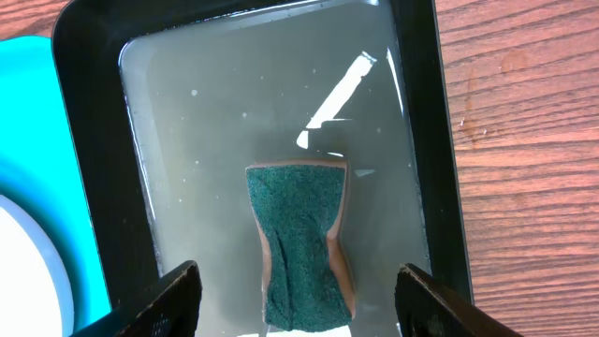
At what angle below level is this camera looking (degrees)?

83 degrees

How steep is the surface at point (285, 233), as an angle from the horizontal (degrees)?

15 degrees

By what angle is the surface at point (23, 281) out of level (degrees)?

4 degrees

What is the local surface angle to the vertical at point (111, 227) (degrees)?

8 degrees

